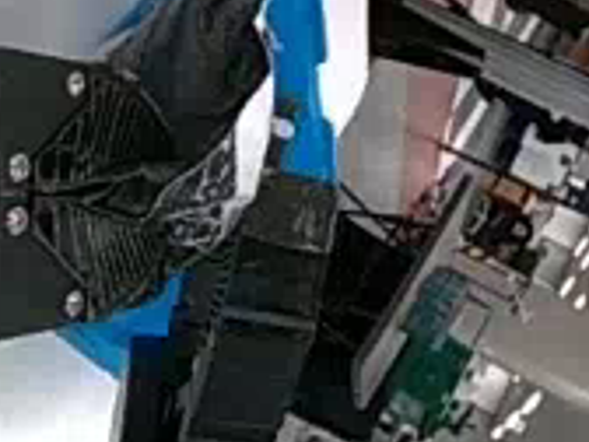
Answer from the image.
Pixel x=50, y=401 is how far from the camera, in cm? Maybe 56.4 cm.
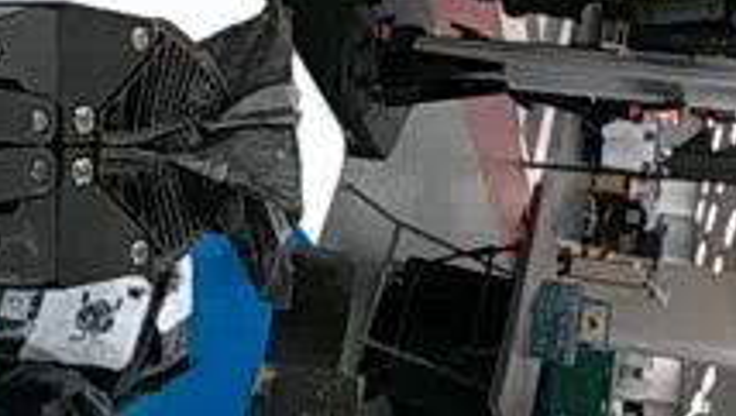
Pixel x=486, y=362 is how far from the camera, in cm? Maybe 273.5 cm.
